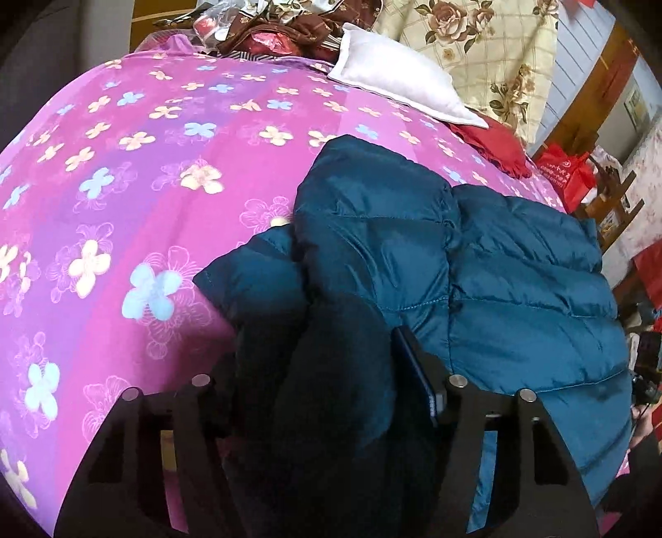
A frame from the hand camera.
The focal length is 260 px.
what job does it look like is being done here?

it looks like a piece of clothing is being handled or folded on a bed.

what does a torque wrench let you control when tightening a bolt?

how much torque is applied

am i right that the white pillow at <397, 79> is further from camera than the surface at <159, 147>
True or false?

True.

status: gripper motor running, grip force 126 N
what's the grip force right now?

the grip force is 126 N.

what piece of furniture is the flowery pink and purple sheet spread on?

bed

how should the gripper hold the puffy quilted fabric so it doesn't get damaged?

pinch a fold of it gently and lift slowly so the fabric doesn't snag or tear.

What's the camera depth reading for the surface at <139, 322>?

Around 11.1 cm.

